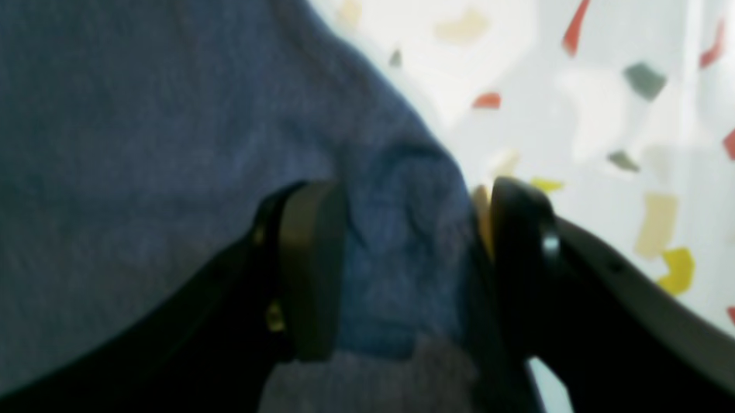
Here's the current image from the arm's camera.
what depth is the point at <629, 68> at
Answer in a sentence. The point at <629, 68> sits about 0.101 m away.
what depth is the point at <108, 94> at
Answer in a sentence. The point at <108, 94> sits about 0.139 m away.
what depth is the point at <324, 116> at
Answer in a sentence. The point at <324, 116> sits about 0.110 m away.
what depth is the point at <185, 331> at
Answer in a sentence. The point at <185, 331> sits about 0.066 m away.
